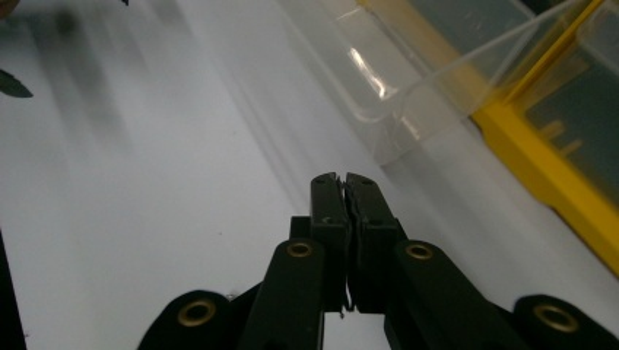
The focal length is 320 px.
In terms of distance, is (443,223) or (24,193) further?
(24,193)

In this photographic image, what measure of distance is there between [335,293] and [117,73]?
26.7cm

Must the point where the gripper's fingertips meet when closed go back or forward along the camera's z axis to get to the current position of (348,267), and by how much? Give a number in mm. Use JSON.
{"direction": "back", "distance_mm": 32}

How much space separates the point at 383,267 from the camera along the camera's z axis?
77 millimetres

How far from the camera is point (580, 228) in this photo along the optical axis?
17.9cm

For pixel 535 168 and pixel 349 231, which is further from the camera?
pixel 535 168

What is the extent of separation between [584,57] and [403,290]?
0.160 m

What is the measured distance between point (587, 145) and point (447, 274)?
0.175m

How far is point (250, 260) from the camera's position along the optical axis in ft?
0.659

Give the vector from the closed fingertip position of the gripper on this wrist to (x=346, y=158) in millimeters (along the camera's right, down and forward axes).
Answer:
(17, -20, 106)

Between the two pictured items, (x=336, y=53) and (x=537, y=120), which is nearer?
(x=537, y=120)

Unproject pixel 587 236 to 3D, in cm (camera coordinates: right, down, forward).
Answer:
(15.9, 3.5, 17.8)

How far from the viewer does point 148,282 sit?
0.660 feet

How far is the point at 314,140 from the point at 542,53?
0.444ft

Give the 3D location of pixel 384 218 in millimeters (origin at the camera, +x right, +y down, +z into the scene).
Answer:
(19, 11, 80)

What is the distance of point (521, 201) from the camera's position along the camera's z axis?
0.200m

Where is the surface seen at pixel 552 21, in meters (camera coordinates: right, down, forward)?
(0.098, -0.062, 0.126)

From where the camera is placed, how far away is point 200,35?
26.4cm

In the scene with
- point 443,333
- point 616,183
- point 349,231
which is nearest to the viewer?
point 443,333

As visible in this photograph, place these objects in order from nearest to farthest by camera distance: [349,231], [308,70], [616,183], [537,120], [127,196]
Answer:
[349,231] → [616,183] → [537,120] → [127,196] → [308,70]

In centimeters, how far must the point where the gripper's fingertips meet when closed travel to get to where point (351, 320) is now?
10.7

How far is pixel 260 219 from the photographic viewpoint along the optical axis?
20.9 centimetres

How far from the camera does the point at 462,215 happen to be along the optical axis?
20.0cm

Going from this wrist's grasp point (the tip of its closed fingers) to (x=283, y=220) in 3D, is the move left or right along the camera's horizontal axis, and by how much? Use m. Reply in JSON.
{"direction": "left", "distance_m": 0.025}

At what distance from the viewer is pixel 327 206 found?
0.281 ft

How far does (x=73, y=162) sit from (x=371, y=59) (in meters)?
0.237

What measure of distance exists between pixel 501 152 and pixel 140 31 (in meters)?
0.298
